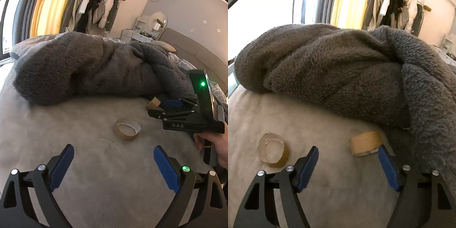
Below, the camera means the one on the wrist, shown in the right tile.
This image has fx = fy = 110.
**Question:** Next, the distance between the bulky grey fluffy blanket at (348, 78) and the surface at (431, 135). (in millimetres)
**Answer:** approx 114 millimetres

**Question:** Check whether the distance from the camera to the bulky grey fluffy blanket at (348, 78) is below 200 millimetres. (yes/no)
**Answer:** Yes.

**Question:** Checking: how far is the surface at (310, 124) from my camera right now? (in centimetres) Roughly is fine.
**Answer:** I'd say 17 centimetres.

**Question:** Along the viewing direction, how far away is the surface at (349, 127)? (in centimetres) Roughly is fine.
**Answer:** The surface at (349, 127) sits about 17 centimetres away.

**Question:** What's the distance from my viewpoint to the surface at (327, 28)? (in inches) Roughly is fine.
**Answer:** That's 6 inches.

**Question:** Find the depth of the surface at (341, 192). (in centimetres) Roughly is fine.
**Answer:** Its depth is about 11 centimetres.

